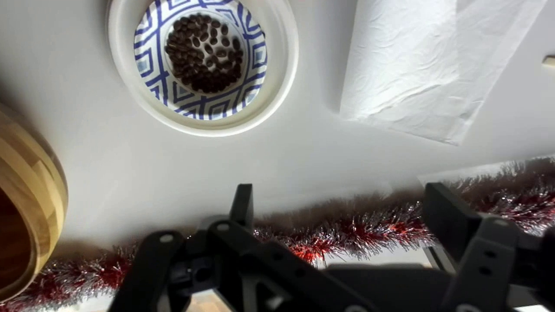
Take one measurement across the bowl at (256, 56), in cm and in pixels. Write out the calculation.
Actual span ≈ 15.8 cm
Opposite edges: (135, 60), (267, 60)
Span in pixels = 267 - 135 = 132 px
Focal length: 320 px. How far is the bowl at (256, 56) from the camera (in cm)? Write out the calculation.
Depth = focal length * actual span / span in pixels = 320 * 15.8 / 132 = 38.3 cm
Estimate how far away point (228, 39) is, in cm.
38.3
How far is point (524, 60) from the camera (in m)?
0.397
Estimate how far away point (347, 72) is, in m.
0.399
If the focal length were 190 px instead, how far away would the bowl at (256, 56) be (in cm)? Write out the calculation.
Depth = focal length * actual span / span in pixels = 190 * 15.8 / 132 = 22.7 cm
